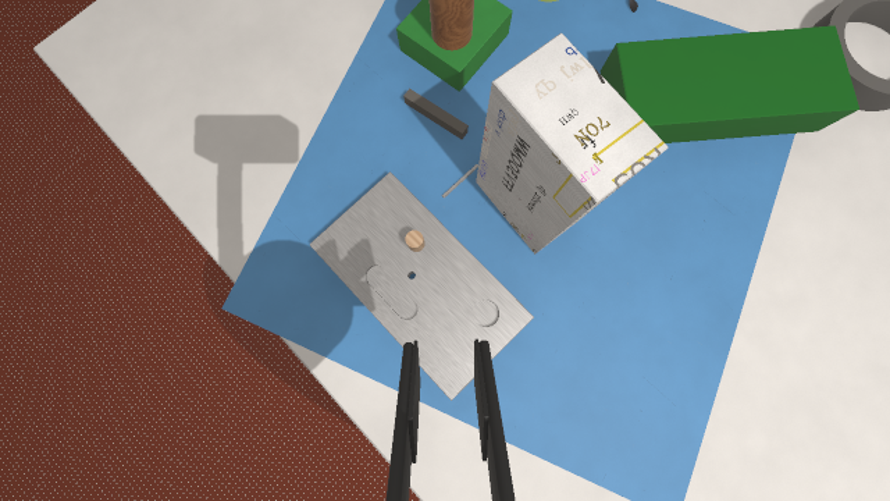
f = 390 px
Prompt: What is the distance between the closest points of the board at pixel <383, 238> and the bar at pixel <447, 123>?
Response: 63 millimeters.

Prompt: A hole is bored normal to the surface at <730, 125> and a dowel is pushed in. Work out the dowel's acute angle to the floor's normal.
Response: 89 deg.

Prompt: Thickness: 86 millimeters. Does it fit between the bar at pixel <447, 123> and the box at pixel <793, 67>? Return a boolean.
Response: True

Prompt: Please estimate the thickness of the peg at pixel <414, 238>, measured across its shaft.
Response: 14 millimeters.

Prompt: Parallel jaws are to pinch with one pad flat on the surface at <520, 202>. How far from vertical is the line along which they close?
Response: 90 deg.

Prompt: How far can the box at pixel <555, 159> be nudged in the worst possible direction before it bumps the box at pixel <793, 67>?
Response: 68 millimeters.

